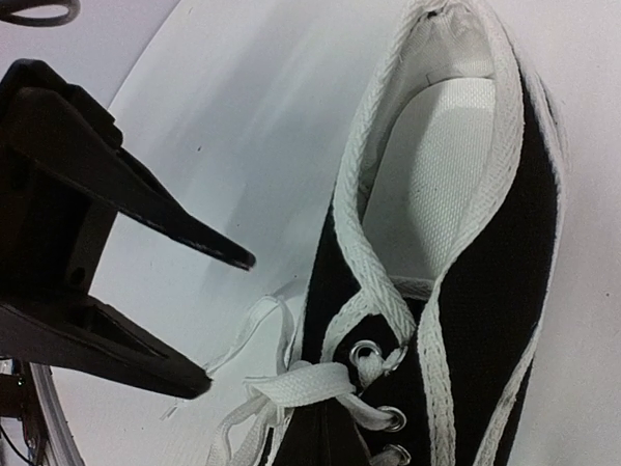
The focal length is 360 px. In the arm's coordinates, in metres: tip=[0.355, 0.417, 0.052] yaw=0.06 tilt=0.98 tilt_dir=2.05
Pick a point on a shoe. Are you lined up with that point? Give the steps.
Shoe: at (404, 374)
Spot straight below the gripper: (391, 391)
Error right in the picture ~ 0.030 m
Error up in the picture ~ 0.009 m
Picture right, in the arm's axes = (cos(yaw), sin(yaw)) = (cos(0.06), sin(0.06)) = (0.998, 0.060)
Picture up, in the arm's axes = (-sin(yaw), cos(yaw)) = (-0.060, 0.998)
Move = error right * picture right + error up * picture up = 0.030 * (0.998, 0.060) + 0.009 * (-0.060, 0.998) = (0.029, 0.011) m
New position = tip + move = (0.355, 0.417) + (0.029, 0.011) = (0.384, 0.428) m
Length of the move = sqrt(0.029**2 + 0.011**2) = 0.031 m
Lined up (within 0.02 m)? 0.031 >= 0.02, so no
